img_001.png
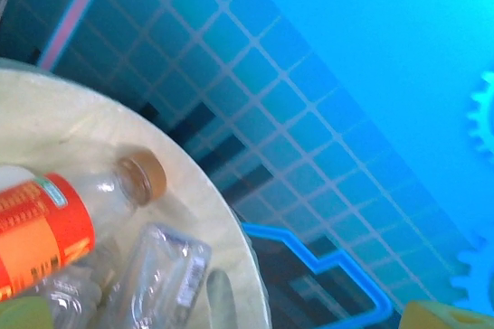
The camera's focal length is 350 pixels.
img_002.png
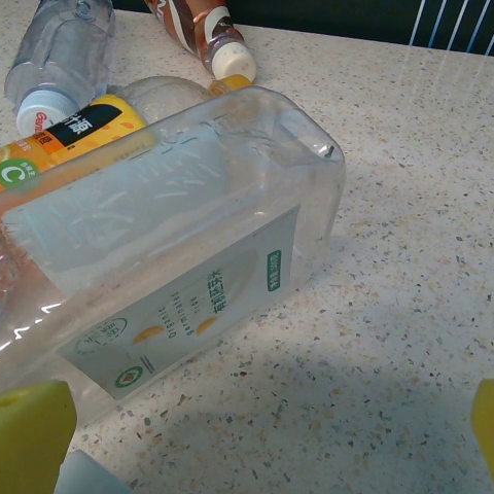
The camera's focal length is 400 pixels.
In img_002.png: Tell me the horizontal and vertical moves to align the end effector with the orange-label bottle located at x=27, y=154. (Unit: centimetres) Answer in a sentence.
To aim the arm at the orange-label bottle located at x=27, y=154, jog it 10.5 cm to the left and 3.3 cm up.
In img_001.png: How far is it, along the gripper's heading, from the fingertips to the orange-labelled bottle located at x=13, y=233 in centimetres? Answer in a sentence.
The approach depth from the fingertips to the orange-labelled bottle located at x=13, y=233 is about 8.4 cm.
